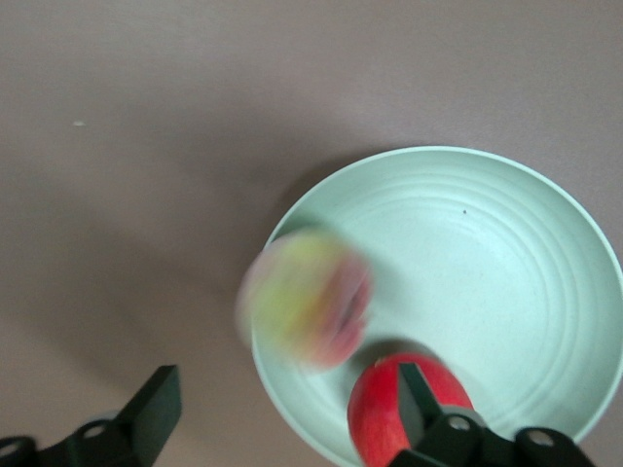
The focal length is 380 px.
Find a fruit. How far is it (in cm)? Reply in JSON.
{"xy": [304, 294], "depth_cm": 21.2}
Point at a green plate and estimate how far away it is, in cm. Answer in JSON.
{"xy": [498, 274], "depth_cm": 23.4}
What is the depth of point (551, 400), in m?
0.234
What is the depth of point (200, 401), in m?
0.296
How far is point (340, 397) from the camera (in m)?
0.264
